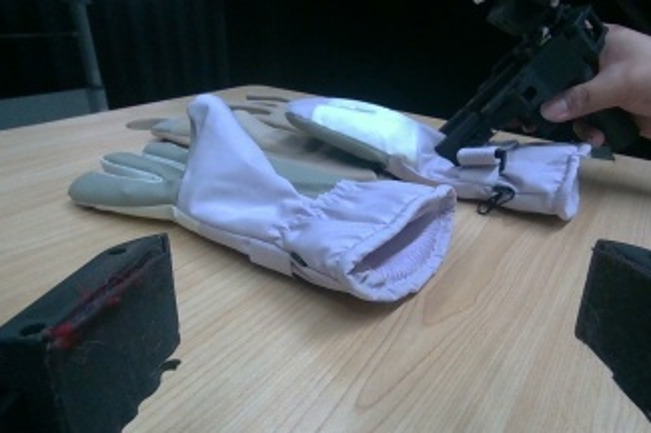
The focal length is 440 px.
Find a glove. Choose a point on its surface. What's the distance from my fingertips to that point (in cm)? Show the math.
Where the fingertips would meet: at (376, 265), depth ~ 11.2 cm
Glove: at (517, 175), depth ~ 29.7 cm
Forward = object depth - fingertip depth = 29.7 - 11.2 = 18.5 cm
Right of the fingertips ~ 11.5 cm
Down from the fingertips ~ -5.1 cm
Distance = sqrt(forward**2 + right**2 + down**2) = sqrt(18.5**2 + 11.5**2 + (-5.1)**2) = 22.4 cm
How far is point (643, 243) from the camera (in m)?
0.282
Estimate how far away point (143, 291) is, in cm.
7.7
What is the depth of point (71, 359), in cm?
5.9
